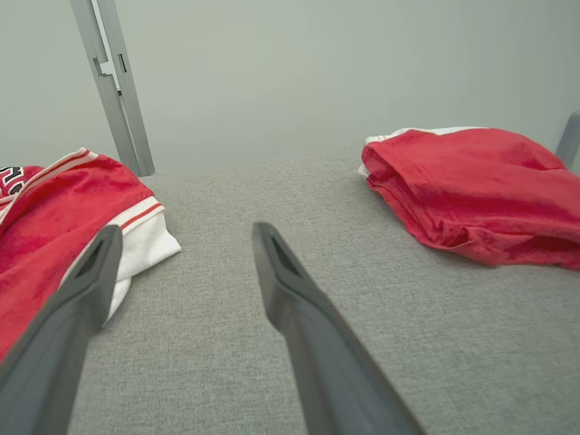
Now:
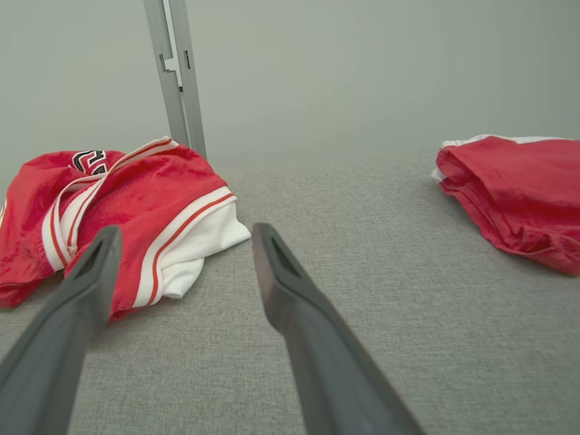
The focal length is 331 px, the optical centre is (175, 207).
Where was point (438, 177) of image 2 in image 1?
[364, 173]
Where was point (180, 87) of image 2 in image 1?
[118, 91]
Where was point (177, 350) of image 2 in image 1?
[97, 387]
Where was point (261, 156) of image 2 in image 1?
[206, 157]
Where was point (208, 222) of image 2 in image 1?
[131, 238]
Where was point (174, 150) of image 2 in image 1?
[93, 162]
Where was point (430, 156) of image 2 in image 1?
[359, 151]
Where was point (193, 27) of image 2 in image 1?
[126, 29]
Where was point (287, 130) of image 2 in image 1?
[229, 130]
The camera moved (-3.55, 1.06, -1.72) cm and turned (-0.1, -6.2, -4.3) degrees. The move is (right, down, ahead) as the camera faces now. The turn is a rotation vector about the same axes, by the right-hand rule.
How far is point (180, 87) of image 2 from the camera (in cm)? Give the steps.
In image 1: (118, 91)
Lens distortion: small
Without the rotation = (118, 91) rotated by (0.1, 6.2, 4.3) degrees = (163, 89)
Shift in x = 163 - 180 = -17 px
Pixels from centre = 163 - 175 = -12 px
Depth = (focal length · move right - pixels from centre · move ahead) / shift = (331 · (-3.55) - (-12) · (-1.72)) / (-17) = (-1175.05 - 20.64) / (-17) = -1195.69 / (-17) = 70.3 cm
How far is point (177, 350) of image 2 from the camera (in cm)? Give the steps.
In image 1: (97, 387)
Lens distortion: small
Without the rotation = (97, 387) rotated by (0.1, 6.2, 4.3) degrees = (121, 378)
Shift in x = 121 - 177 = -56 px
Pixels from centre = 121 - 175 = -54 px
Depth = (focal length · move right - pixels from centre · move ahead) / shift = (331 · (-3.55) - (-54) · (-1.72)) / (-56) = (-1175.05 - 92.88) / (-56) = -1267.93 / (-56) = 22.6 cm
